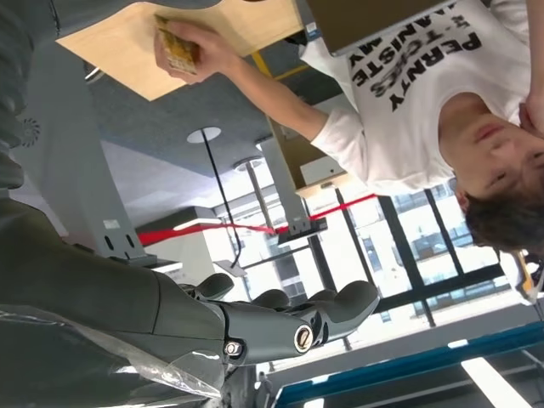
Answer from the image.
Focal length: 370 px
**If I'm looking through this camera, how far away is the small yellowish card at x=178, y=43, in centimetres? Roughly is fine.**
54 cm

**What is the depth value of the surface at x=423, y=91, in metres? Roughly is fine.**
0.75 m

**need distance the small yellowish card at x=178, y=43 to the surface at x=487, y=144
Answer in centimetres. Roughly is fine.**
51 cm

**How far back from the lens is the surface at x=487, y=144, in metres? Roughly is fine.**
0.60 m

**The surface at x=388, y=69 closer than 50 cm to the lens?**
no

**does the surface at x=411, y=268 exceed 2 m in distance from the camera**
yes

